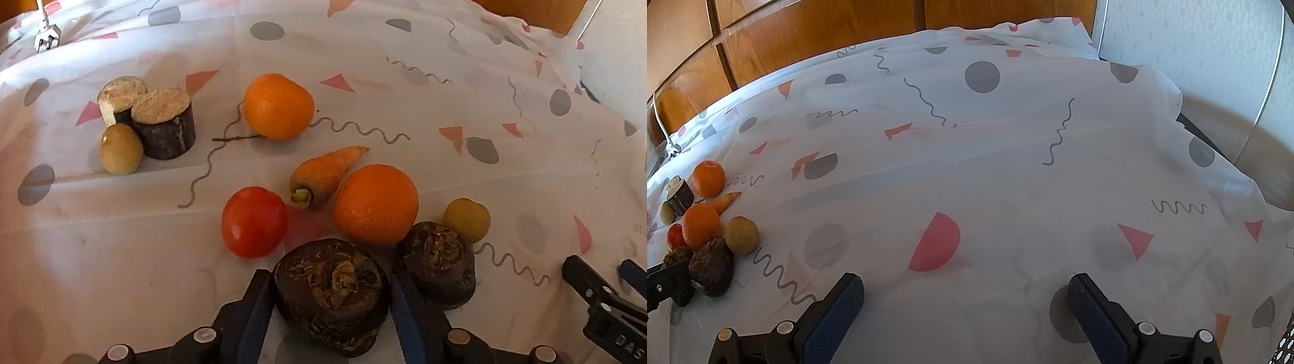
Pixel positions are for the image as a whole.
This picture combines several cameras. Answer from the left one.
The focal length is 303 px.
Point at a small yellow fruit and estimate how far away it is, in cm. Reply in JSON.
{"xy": [466, 218], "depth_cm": 14.3}
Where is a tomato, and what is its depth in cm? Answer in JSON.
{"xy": [253, 222], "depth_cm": 11.7}
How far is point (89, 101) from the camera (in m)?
0.156
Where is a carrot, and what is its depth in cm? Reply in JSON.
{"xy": [325, 168], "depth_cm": 14.6}
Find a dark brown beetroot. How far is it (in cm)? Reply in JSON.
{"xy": [333, 302], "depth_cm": 10.0}
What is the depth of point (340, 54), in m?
0.234
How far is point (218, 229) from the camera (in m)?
0.132
